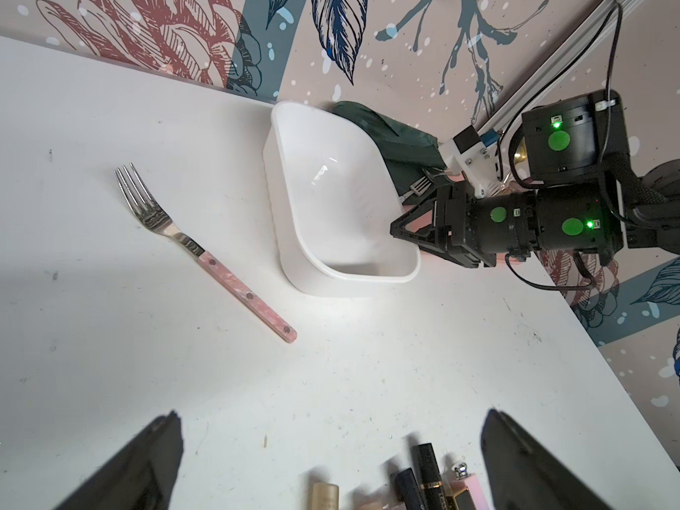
Looking at this photo, what's the depth of the lipsticks at (417,508) in metres? Approx. 0.285 meters
How far off is point (373,390) from whoever took this picture in metres? Approx. 0.342 meters
Along the viewing direction, how far away is point (362,468) in metres? Approx. 0.297 meters
i need the depth for the box at (335,197)
Answer in metres. Approx. 0.471 meters
What distance separates point (81,125) from the camera in metres? Approx. 0.319 meters
Give me the depth of point (311,317). Answer in metres. Approx. 0.346 meters
Which is nearer in depth, point (15,148) or point (584,54)? Point (15,148)
